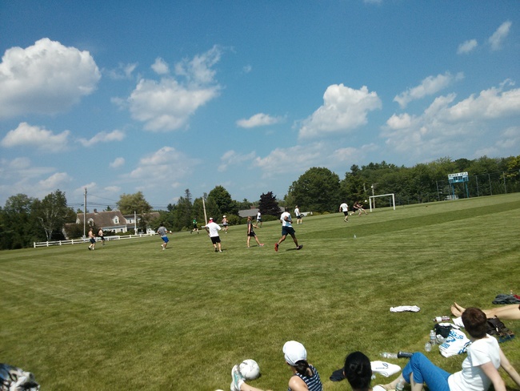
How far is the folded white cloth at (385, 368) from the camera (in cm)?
482.4
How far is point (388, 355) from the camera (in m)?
5.203
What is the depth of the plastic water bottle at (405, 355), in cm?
507.8
